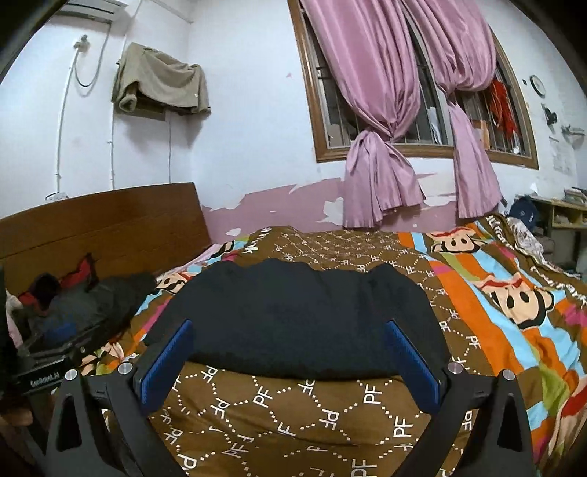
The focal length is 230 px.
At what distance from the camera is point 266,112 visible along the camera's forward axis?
125.2cm

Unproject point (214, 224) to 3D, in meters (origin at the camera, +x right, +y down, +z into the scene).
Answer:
(-0.564, -0.224, 1.584)

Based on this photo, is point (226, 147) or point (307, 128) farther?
point (226, 147)

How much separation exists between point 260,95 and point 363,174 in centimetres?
86.7

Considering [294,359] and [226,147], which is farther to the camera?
[226,147]

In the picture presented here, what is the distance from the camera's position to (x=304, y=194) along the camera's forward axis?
53.74 inches

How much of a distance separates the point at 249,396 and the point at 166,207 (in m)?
1.21

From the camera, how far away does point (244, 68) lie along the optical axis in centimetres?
117.3

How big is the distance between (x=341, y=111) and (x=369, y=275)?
1203 millimetres

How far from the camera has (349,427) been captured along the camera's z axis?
23.0cm

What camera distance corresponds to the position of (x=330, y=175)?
4.229 feet

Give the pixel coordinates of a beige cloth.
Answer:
(161, 80)

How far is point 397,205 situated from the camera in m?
1.14

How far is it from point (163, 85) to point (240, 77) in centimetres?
55.4

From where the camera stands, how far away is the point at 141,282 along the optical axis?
0.76 m

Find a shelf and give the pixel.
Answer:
(564, 216)

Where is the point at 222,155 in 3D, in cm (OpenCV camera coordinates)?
(-47.4, -69.1, 141.0)

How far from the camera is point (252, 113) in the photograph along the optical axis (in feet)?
4.18

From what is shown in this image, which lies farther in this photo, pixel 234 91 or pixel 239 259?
pixel 234 91
